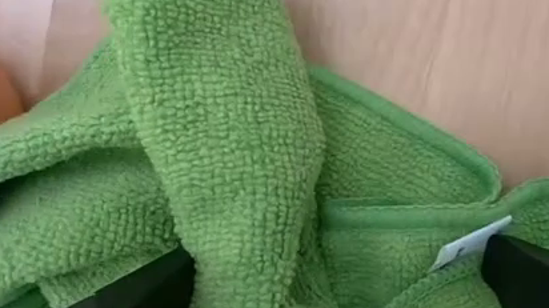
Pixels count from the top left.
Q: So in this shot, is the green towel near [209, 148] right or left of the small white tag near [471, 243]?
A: left
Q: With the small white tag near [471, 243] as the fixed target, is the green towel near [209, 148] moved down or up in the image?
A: down
